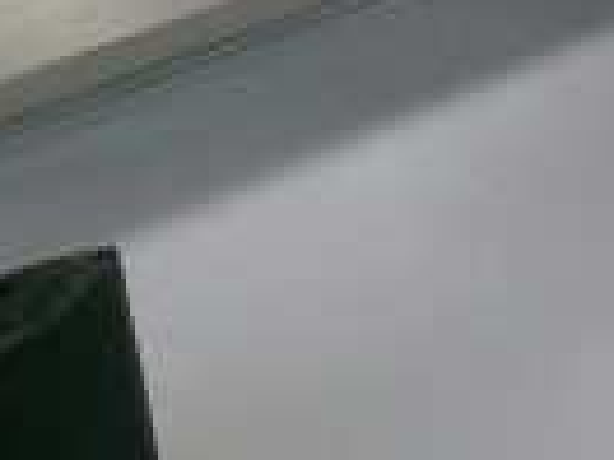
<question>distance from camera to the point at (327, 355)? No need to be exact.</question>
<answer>8 in.</answer>
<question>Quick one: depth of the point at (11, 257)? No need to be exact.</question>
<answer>9 in.</answer>
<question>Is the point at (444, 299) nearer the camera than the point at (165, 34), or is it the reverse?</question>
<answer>The point at (444, 299).</answer>
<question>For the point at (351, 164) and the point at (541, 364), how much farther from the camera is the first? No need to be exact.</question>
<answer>2 in.</answer>
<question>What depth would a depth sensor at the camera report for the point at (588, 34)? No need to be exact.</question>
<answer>10 in.</answer>
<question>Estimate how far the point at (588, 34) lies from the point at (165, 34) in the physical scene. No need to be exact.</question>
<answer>4 in.</answer>
